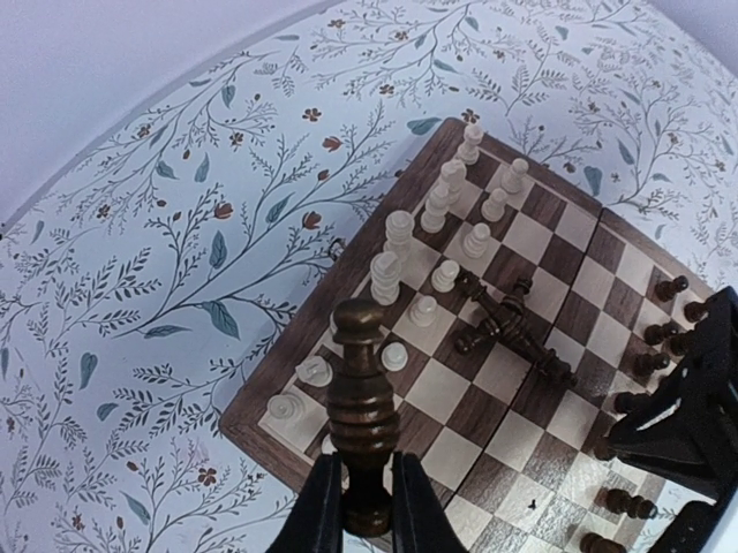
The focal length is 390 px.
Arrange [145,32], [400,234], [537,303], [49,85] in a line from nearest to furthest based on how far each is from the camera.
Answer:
1. [400,234]
2. [537,303]
3. [49,85]
4. [145,32]

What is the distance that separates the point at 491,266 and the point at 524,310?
3.6 centimetres

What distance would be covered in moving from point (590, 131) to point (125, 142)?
0.462 metres

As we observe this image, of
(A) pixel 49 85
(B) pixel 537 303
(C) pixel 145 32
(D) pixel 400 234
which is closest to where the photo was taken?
(D) pixel 400 234

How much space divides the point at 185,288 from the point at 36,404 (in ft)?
0.605

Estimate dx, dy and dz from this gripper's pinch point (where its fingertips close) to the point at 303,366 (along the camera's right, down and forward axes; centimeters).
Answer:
(-3.6, 0.3, 12.6)

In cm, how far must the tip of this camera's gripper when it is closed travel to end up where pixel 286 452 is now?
14.2

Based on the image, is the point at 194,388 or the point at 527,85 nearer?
the point at 194,388

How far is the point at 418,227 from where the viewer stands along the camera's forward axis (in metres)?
0.263

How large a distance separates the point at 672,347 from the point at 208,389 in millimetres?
338

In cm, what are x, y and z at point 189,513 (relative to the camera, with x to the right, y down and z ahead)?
(-12.4, 17.0, 22.2)

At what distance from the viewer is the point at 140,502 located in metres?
0.223

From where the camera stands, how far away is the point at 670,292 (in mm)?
230

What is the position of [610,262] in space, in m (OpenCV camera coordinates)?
(0.179, -0.007, 0.250)

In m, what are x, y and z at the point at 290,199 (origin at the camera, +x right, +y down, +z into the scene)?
(-0.059, -0.056, 0.301)

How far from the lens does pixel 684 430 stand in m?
0.123

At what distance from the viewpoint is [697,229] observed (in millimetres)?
286

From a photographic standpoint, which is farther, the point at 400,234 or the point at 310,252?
the point at 310,252

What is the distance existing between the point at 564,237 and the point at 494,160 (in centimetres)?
7.9

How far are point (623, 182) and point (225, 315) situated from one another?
0.358m

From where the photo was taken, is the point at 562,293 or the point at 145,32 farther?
the point at 145,32

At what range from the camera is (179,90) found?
353 millimetres

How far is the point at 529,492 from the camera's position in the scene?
20.1 cm

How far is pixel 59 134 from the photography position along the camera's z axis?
12.43 inches

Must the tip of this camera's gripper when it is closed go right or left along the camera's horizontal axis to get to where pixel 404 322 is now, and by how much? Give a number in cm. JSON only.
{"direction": "right", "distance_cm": 2.3}

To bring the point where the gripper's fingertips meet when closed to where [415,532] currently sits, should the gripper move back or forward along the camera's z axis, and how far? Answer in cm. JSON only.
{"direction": "back", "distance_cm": 3.4}

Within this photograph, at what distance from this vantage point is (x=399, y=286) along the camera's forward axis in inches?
9.79
